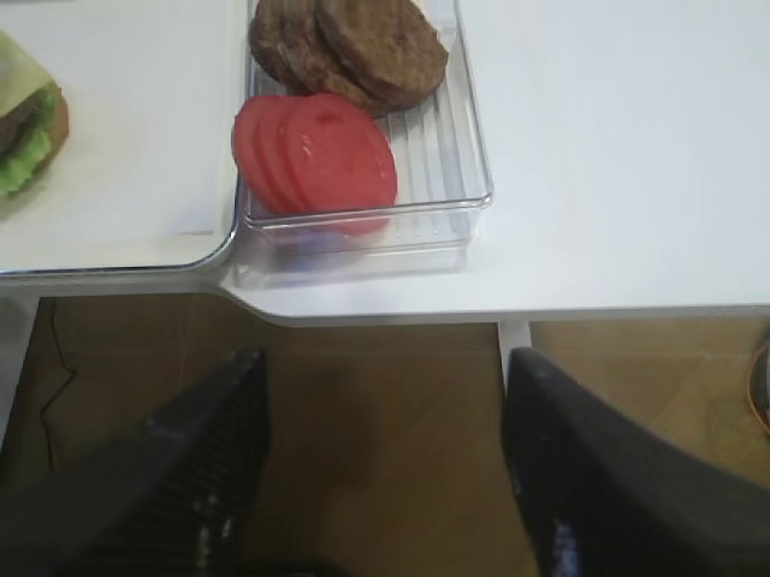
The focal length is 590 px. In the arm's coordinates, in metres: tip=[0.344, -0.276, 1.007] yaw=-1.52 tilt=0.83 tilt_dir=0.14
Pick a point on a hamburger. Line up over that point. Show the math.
Hamburger: at (33, 107)
Where the gripper would land: (438, 537)
Error right in the picture ≈ -0.230 m
Error up in the picture ≈ 0.216 m
Picture right, in the arm's axes = (cos(yaw), sin(yaw)) = (cos(-1.52), sin(-1.52)) = (0.051, -0.999)
Picture up, in the arm's axes = (-sin(yaw), cos(yaw)) = (0.999, 0.051)
Move = error right · picture right + error up · picture up = -0.230 · (0.051, -0.999) + 0.216 · (0.999, 0.051) = (0.204, 0.241) m
New position = tip + move = (0.344, -0.276) + (0.204, 0.241) = (0.548, -0.035) m
Distance to move = √(0.204² + 0.241²) = 0.316 m
Lined up already (within 0.02 m)? 0.316 ≥ 0.02, so no
